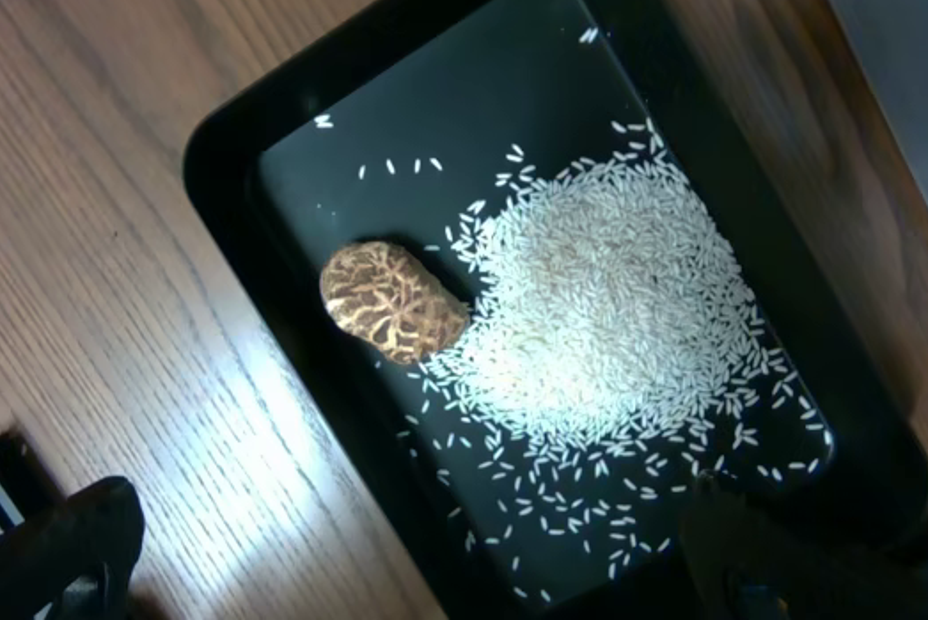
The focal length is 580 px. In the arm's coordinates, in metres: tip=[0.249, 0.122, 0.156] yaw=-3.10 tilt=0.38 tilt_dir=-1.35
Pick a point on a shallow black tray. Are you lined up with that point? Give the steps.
Shallow black tray: at (284, 201)
Spot straight below the gripper: (434, 352)
Offset right in the image ≈ -0.068 m
Offset up in the image ≈ 0.063 m
Image right, in the arm's axes = (cos(yaw), sin(yaw)) = (cos(-3.10), sin(-3.10)) = (-0.999, -0.042)
Image up, in the arm's axes = (-sin(yaw), cos(yaw)) = (0.042, -0.999)
Move = offset right * image right + offset up * image up = -0.068 * (-0.999, -0.042) + 0.063 * (0.042, -0.999) = (0.071, -0.060) m
New position = tip + move = (0.249, 0.122) + (0.071, -0.060) = (0.320, 0.062) m
Distance to move = sqrt(0.071^2 + (-0.060)^2) = 0.093 m
Lined up (within 0.02 m)? 0.093 >= 0.02, so no
